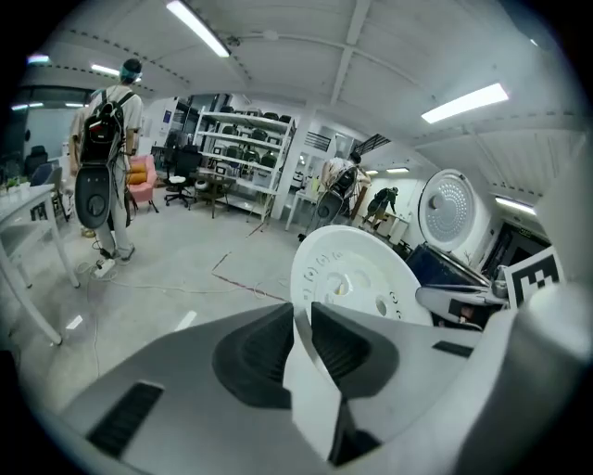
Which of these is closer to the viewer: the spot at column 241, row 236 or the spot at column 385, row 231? the spot at column 241, row 236
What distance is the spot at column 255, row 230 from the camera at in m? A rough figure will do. approximately 2.2 meters
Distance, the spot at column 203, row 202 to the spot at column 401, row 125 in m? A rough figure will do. approximately 4.4 meters
